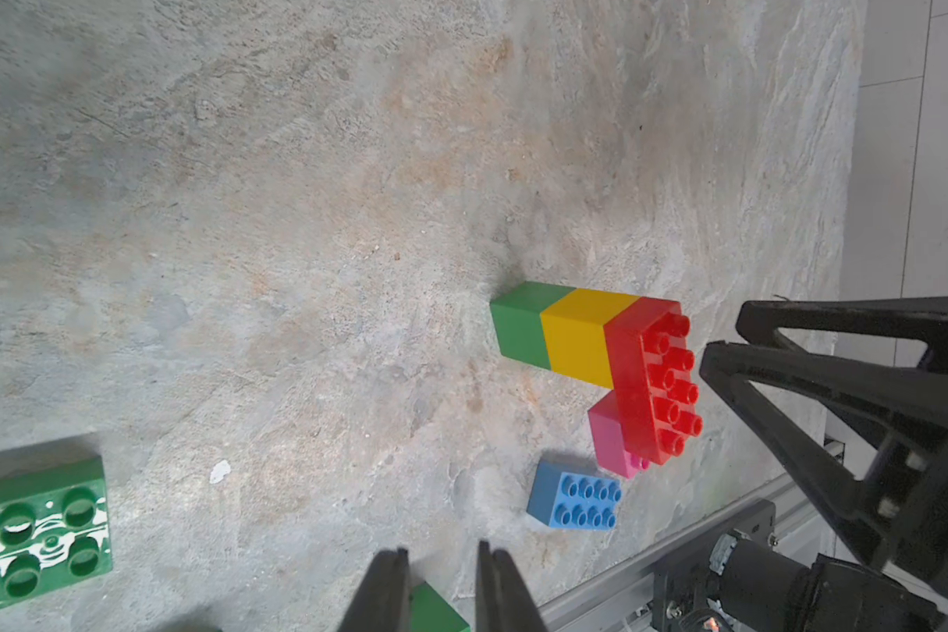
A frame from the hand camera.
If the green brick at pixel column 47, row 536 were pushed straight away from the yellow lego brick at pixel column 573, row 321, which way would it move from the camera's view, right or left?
left
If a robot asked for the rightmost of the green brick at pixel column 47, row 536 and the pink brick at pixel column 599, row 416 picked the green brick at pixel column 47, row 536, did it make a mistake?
yes
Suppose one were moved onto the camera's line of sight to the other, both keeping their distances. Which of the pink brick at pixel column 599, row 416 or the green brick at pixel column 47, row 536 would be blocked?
the pink brick
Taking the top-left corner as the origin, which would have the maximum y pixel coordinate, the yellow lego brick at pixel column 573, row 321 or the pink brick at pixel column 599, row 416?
the pink brick
